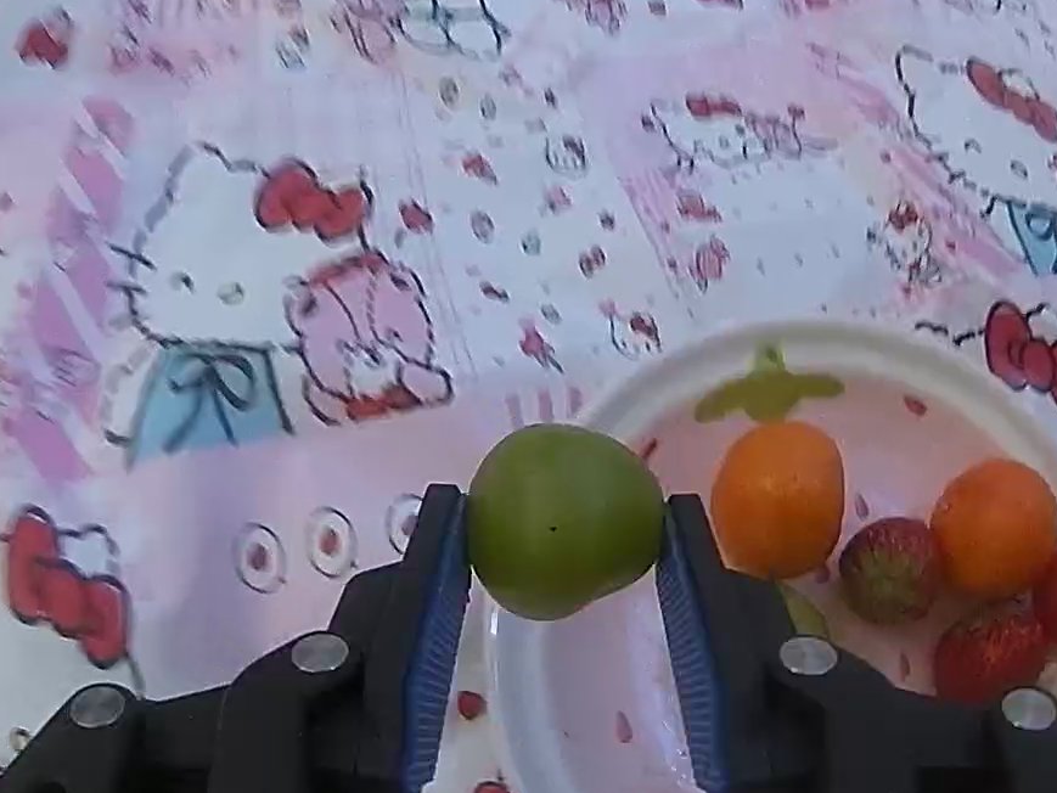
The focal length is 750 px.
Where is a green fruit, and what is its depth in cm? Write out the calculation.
Position in the image: (564, 511)
Endpoints: (516, 430), (600, 595)
Size in the image = sqrt((600 - 516)**2 + (595 - 430)**2) = 185 px
True size ~ 2.8 cm
Distance = focal length * true size / size in the image = 750 * 2.8 / 185 = 11.4 cm
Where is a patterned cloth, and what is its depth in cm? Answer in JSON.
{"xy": [403, 116], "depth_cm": 28.4}
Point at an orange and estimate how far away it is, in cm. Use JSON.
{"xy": [996, 517], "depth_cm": 18.1}
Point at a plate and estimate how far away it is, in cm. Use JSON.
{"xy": [585, 692], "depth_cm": 17.9}
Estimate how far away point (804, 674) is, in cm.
7.3
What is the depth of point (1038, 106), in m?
0.309
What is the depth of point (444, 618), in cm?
9.1
